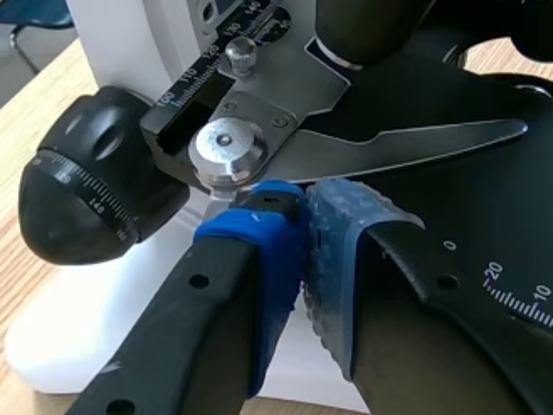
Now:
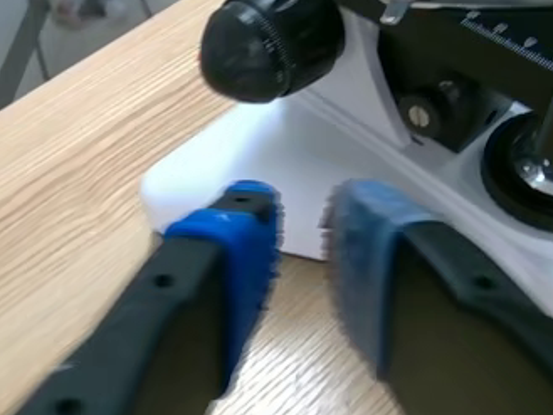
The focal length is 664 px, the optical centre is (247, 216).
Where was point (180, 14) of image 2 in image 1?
[34, 97]
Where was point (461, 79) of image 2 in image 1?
hidden
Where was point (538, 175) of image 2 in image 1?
hidden
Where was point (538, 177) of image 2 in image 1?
hidden
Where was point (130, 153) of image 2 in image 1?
out of view
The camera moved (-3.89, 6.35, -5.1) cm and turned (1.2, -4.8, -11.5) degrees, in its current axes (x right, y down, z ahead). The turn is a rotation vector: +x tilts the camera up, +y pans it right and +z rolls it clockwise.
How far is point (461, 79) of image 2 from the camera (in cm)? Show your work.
Same point in image 1: hidden, so can't triangulate
Estimated depth ≈ 26.6 cm
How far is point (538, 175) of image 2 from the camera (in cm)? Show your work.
Same point in image 1: hidden, so can't triangulate
Estimated depth ≈ 28.1 cm
